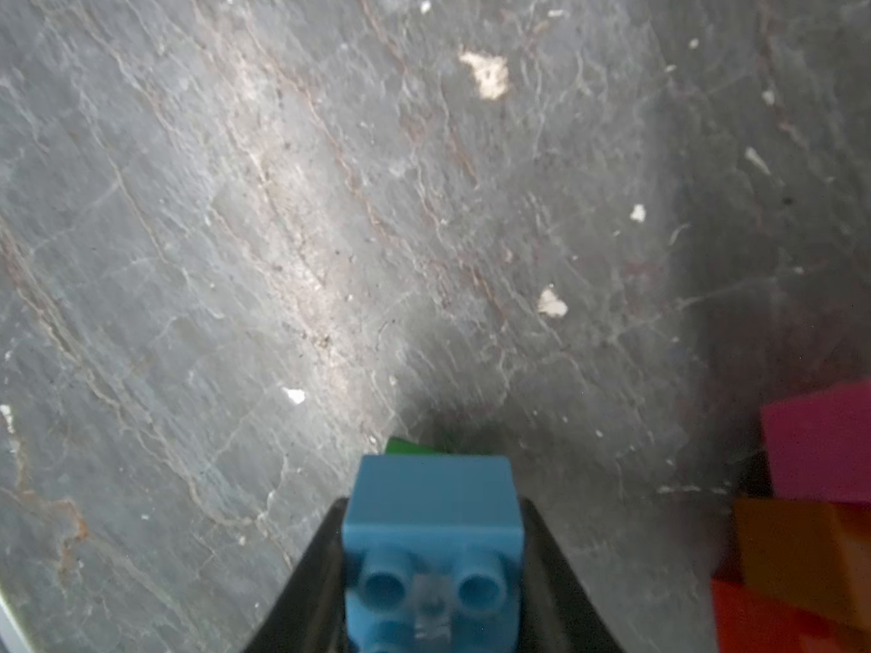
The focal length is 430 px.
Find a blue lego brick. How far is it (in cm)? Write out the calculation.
Position in the image: (434, 536)
Endpoints: (345, 555), (522, 555)
Size in the image = 522 − 345 = 177 px
Real size ≈ 3.1 cm
Depth = focal length × real size / size in the image = 430 × 3.1 / 177 = 7.5 cm
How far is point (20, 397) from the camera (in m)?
0.126
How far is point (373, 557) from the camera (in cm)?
7.3
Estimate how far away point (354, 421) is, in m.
0.118
